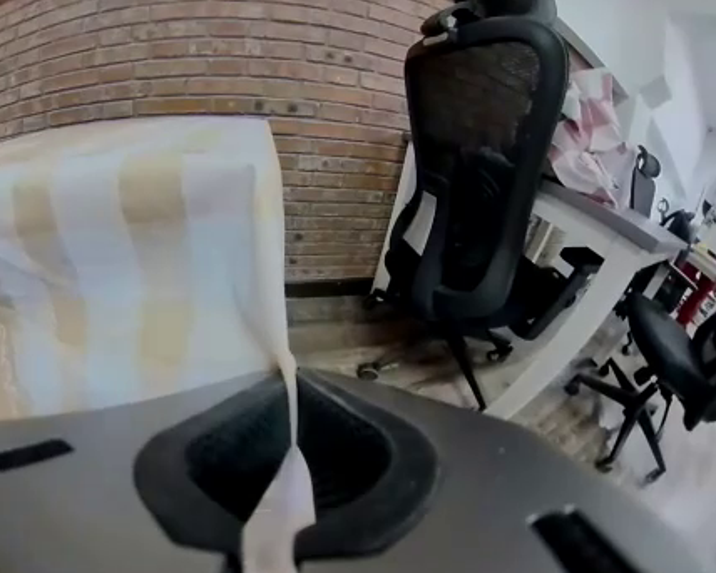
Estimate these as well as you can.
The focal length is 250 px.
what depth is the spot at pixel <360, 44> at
around 0.595m
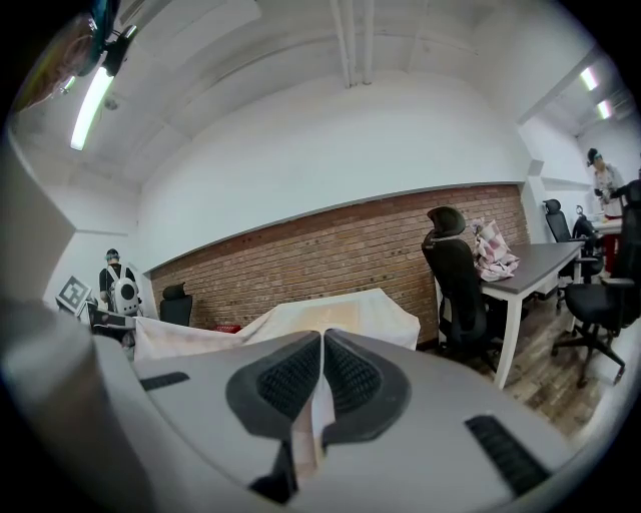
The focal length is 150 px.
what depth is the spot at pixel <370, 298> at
around 0.875m
